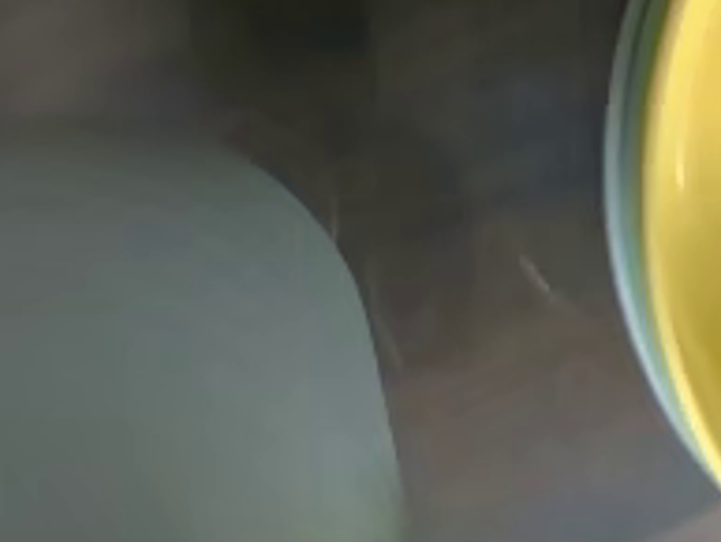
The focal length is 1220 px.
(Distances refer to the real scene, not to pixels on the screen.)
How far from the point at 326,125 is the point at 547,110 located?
0.034 metres

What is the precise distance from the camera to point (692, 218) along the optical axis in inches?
6.23

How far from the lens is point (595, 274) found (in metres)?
0.193

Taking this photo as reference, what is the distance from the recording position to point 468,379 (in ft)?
0.644

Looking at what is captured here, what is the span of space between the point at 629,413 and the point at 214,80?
85 mm

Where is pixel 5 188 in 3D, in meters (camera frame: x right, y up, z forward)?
(-0.052, 0.013, 0.184)

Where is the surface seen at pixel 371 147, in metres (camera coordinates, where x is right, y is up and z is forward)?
(0.002, 0.019, 0.188)

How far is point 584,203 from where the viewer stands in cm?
19.1

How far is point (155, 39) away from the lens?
0.183 meters

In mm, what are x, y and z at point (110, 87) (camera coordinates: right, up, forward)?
(-37, 28, 184)

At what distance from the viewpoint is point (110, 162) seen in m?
0.185

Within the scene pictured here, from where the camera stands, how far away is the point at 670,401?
135 mm

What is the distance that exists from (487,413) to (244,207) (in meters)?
0.051

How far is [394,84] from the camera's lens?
0.186 meters

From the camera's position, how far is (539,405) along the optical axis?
198 millimetres
